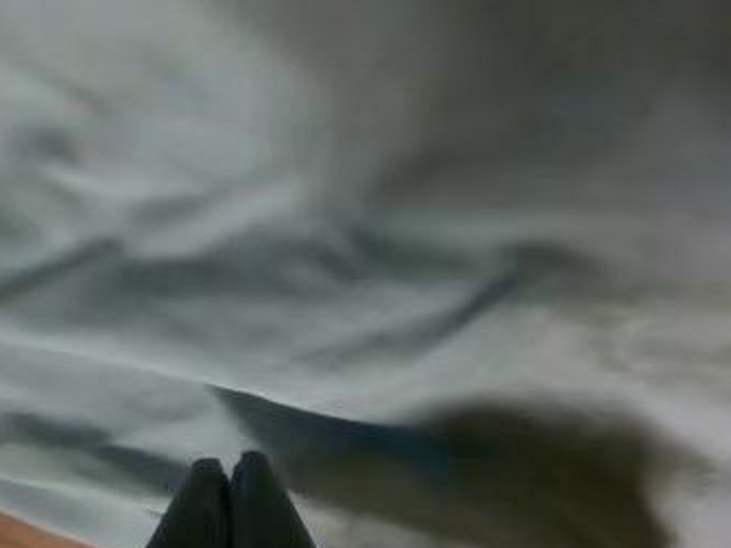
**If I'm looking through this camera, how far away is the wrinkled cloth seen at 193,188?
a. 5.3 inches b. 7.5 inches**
a

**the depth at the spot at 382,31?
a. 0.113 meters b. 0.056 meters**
a

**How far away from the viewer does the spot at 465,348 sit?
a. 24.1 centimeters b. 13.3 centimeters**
b

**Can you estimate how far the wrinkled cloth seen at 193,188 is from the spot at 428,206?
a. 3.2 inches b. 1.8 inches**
b

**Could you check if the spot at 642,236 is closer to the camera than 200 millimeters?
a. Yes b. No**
a

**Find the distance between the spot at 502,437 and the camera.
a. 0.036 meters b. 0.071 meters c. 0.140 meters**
c

